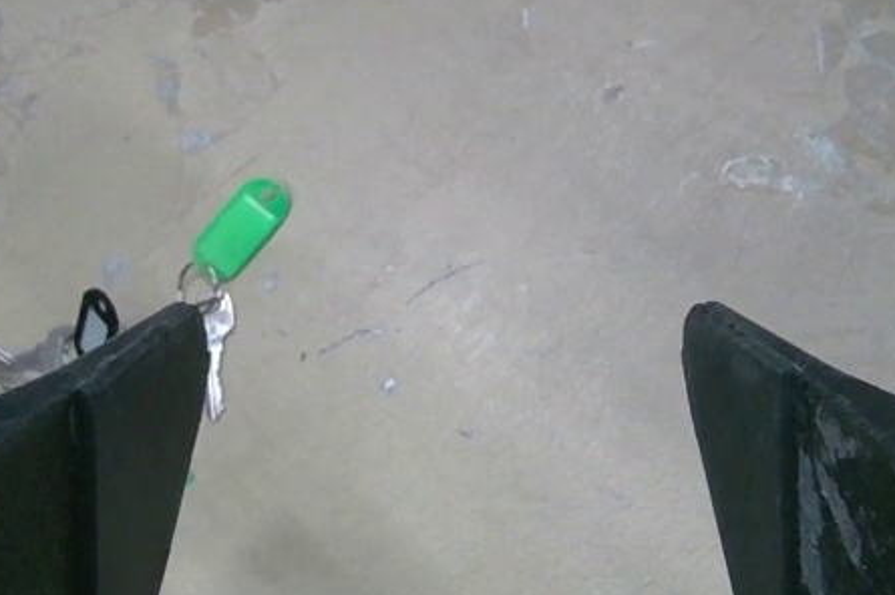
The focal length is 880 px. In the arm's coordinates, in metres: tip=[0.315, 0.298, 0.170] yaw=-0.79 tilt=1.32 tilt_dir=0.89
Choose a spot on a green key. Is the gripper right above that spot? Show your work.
Green key: at (252, 216)
Going straight down, the gripper lands at: (631, 454)
Error right in the image ≈ -0.145 m
Error up in the image ≈ 0.103 m
Image right, in the arm's axes = (cos(yaw), sin(yaw)) = (cos(-0.79), sin(-0.79)) = (0.704, -0.710)
Image up, in the arm's axes = (-sin(yaw), cos(yaw)) = (0.710, 0.704)
Move = error right × image right + error up × image up = -0.145 × (0.704, -0.710) + 0.103 × (0.710, 0.704) = (-0.029, 0.175) m
Target = tip + move = (0.315, 0.298) + (-0.029, 0.175) = (0.286, 0.473) m
Distance to move = √((-0.029)² + 0.175²) = 0.177 m
Lined up (within 0.02 m)? 0.177 ≥ 0.02, so no
